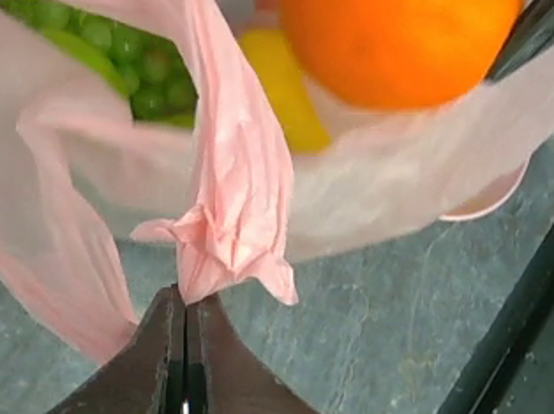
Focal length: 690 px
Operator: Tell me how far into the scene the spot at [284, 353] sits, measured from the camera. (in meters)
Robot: 0.426 m
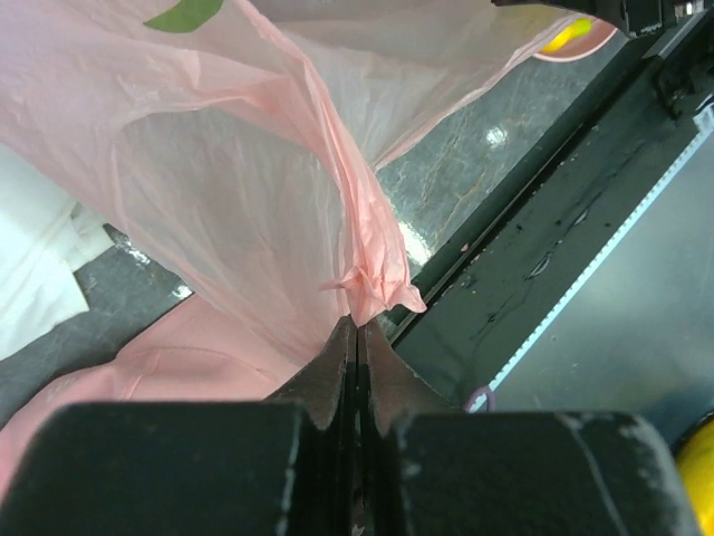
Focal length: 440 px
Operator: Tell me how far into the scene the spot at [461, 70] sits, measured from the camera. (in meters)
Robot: 0.274 m
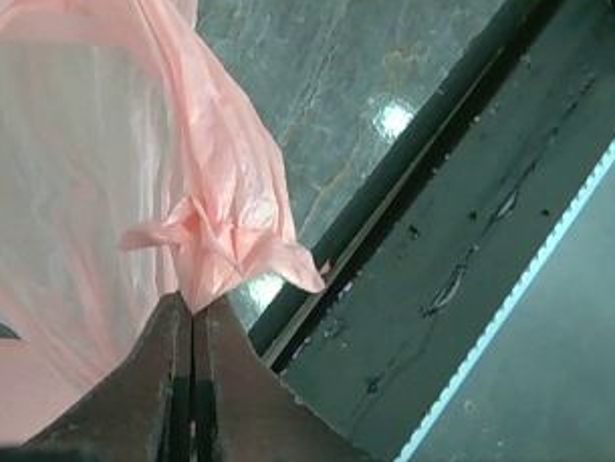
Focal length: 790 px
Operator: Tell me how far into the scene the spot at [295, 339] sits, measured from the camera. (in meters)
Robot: 0.443 m
